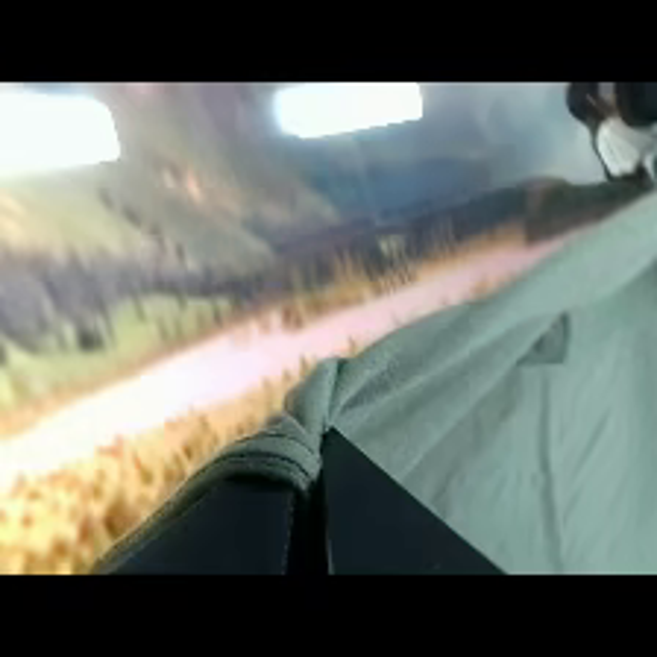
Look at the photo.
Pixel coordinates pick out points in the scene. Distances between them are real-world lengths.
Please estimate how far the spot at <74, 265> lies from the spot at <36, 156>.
1.5 inches
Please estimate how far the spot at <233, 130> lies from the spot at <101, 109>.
2.2 inches
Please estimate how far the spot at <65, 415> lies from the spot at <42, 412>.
0.3 inches
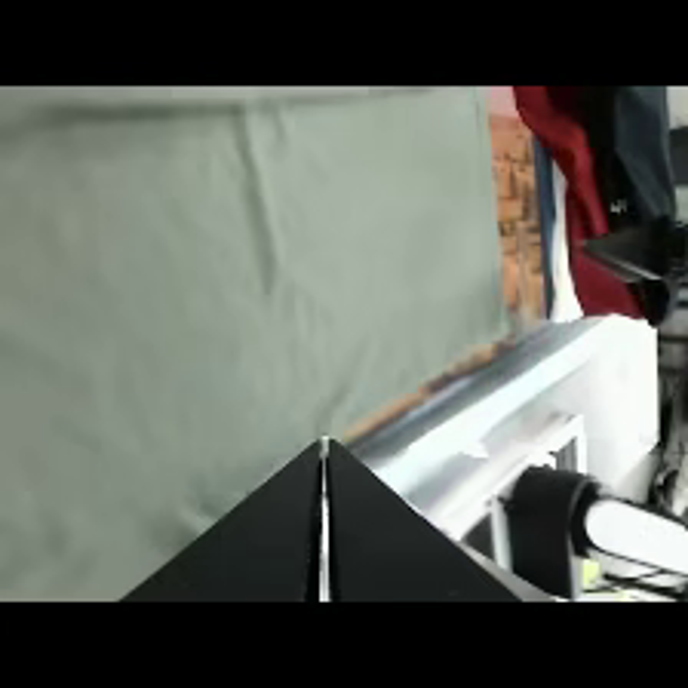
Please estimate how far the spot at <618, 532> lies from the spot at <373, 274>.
14.4 inches
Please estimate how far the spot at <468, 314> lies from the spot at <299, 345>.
10.0 inches
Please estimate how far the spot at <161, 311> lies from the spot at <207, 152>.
4.3 inches
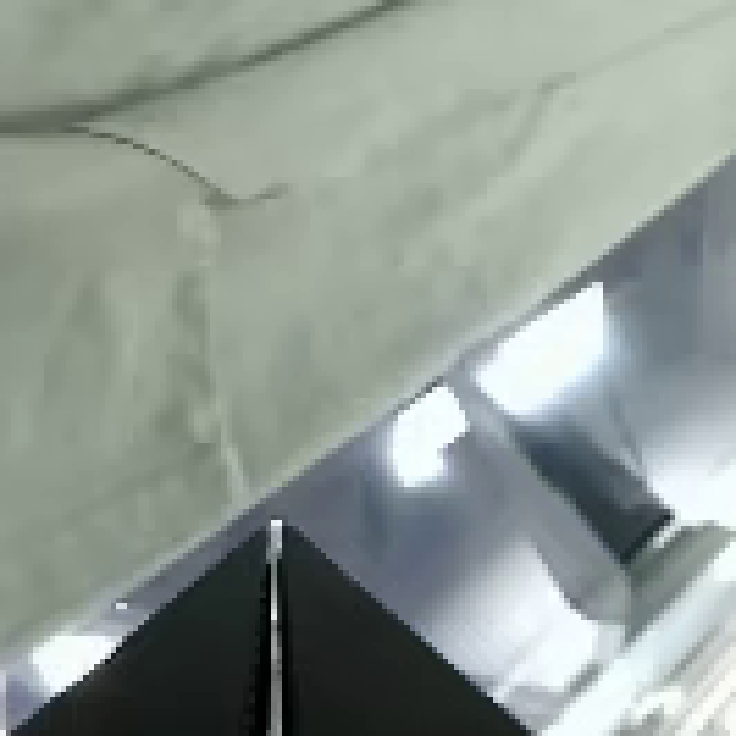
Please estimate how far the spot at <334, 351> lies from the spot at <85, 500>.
4.0 inches
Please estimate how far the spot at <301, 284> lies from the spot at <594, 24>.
5.9 inches
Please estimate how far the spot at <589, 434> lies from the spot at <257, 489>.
8.9 inches
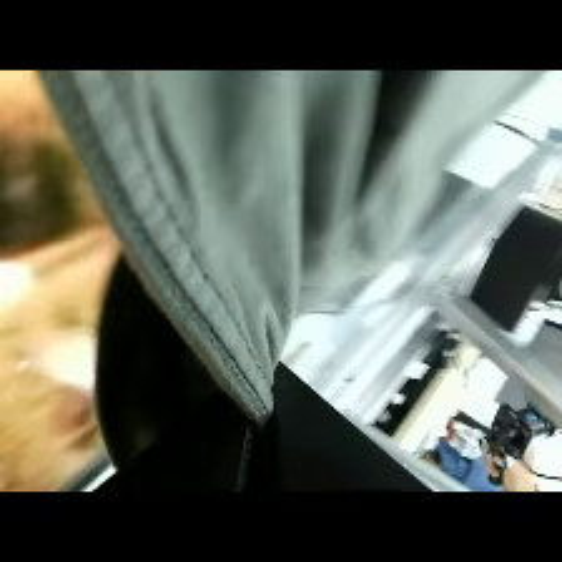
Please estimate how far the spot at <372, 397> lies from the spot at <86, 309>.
17.1 inches
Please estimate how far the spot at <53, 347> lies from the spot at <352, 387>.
13.9 inches
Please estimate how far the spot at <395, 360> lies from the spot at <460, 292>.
3.5 inches
